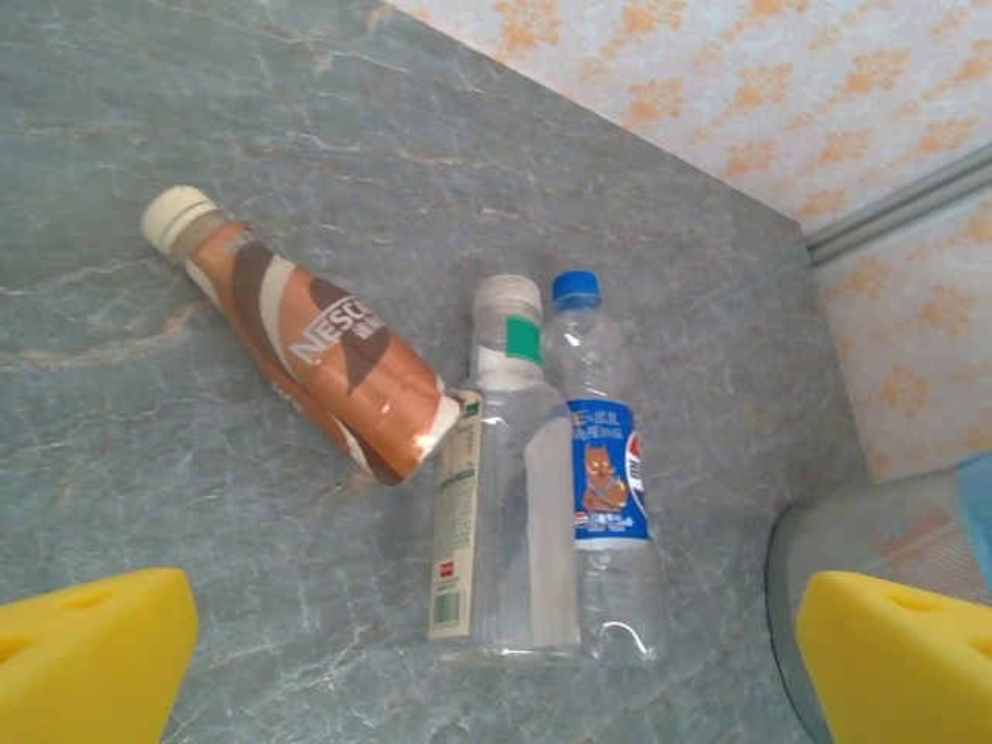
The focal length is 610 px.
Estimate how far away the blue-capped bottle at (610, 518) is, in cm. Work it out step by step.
Actual size ~ 22.4 cm
Opposite edges: (578, 272), (628, 656)
Size in the image = sqrt((628 - 578)**2 + (656 - 272)**2) = 387 px
Distance from the camera = focal length * actual size / size in the image = 610 * 22.4 / 387 = 35.3 cm
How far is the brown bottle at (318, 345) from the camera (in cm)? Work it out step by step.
Actual size ~ 16.2 cm
Opposite edges: (155, 199), (432, 447)
Size in the image = sqrt((432 - 155)**2 + (447 - 199)**2) = 372 px
Distance from the camera = focal length * actual size / size in the image = 610 * 16.2 / 372 = 26.6 cm
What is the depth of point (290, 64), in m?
0.365
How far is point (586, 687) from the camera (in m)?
0.341
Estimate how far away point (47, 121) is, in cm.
27.4
